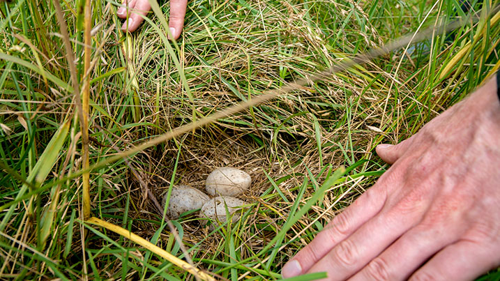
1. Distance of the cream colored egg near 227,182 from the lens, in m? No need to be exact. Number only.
0.36
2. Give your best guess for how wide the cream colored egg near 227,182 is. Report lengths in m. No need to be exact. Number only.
0.02
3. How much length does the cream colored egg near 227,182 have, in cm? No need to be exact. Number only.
4
